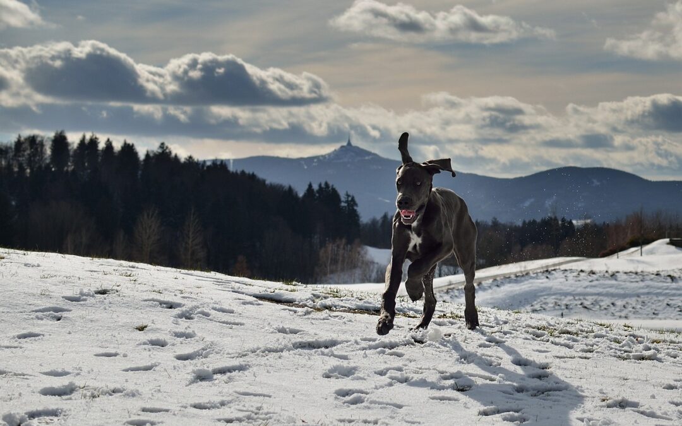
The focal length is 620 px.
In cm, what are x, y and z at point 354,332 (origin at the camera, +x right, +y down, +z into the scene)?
(21, 187, 971)

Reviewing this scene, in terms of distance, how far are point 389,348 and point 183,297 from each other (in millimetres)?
3928

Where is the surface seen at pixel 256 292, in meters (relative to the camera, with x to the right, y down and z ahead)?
(-1.74, 1.64, 12.79)

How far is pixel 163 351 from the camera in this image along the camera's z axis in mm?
7840

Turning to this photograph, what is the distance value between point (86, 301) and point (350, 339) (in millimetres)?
4158

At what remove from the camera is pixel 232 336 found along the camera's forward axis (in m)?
8.70

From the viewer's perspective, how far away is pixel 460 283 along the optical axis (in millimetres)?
42156

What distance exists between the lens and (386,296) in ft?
28.2

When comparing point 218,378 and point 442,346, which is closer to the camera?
point 218,378

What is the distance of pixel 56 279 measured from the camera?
1084 centimetres

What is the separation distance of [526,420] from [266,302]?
20.4 ft

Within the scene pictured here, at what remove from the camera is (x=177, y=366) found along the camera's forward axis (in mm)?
7238

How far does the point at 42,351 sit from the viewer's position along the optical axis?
7398mm

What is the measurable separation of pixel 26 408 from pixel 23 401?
19cm

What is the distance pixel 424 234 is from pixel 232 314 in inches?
133

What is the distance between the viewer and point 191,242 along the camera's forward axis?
7225cm

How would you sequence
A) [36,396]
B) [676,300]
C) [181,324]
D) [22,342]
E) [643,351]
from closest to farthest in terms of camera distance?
1. [36,396]
2. [22,342]
3. [181,324]
4. [643,351]
5. [676,300]

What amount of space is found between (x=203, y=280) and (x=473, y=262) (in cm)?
629

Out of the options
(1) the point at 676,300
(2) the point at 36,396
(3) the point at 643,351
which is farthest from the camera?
(1) the point at 676,300

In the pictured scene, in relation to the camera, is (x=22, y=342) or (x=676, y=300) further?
(x=676, y=300)

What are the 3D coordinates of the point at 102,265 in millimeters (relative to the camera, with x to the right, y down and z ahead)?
(-5454, 1199, 14195)

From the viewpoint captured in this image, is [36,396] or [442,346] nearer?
[36,396]

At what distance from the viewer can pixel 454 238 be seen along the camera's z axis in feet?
34.9
